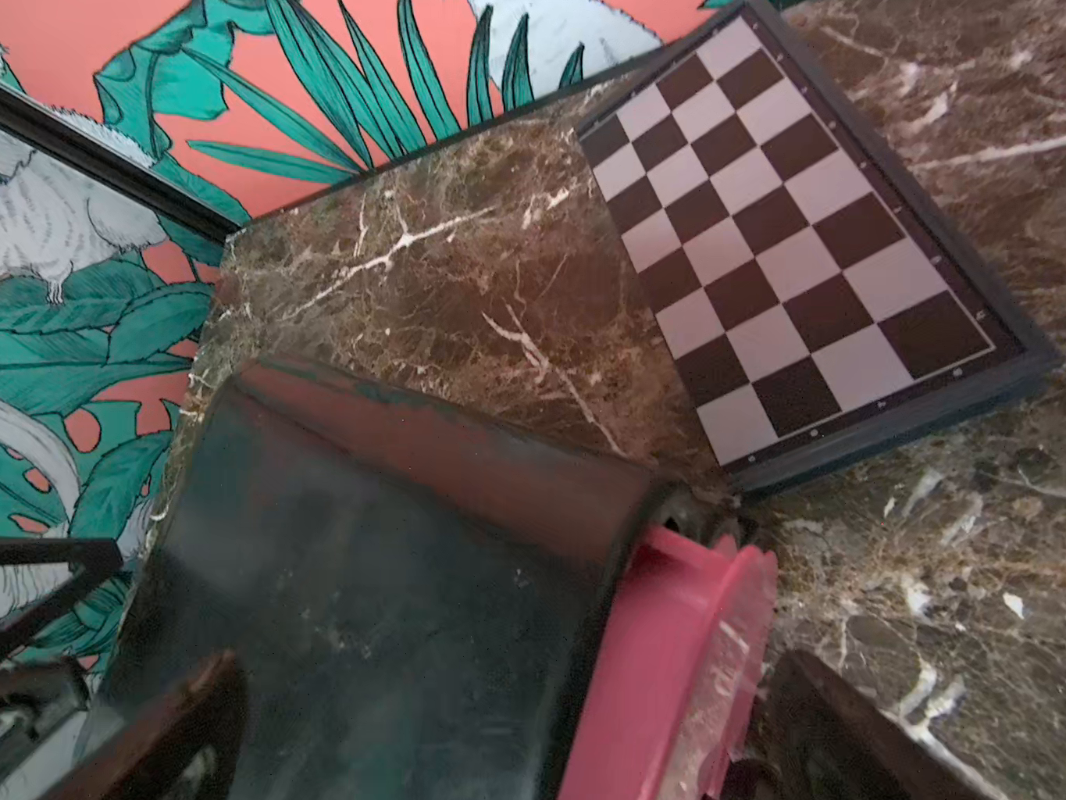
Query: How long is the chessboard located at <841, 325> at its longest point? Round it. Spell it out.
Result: twenty-four centimetres
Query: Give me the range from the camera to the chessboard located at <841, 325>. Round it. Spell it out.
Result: twenty-three centimetres
